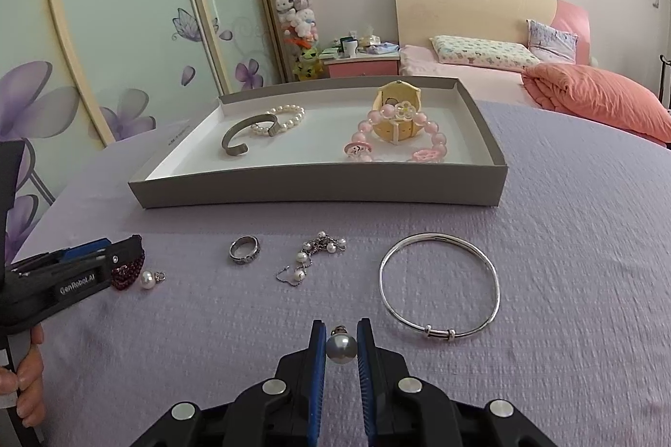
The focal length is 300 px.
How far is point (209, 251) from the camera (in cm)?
20.2
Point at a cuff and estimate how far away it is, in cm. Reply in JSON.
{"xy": [245, 136], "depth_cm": 31.4}
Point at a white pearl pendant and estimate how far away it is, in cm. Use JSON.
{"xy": [149, 280], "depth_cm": 18.2}
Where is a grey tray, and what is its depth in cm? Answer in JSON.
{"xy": [318, 192], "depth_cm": 20.9}
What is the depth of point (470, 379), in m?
0.124
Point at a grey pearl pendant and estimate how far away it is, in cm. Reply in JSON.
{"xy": [341, 349], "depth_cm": 11.6}
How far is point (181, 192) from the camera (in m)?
0.229
